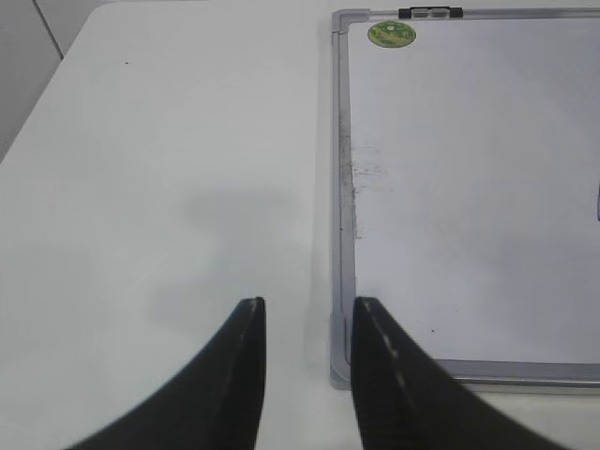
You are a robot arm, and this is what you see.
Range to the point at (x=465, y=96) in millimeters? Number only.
480
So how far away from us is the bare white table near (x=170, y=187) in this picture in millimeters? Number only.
426
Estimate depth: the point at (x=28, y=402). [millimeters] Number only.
308
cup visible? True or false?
false
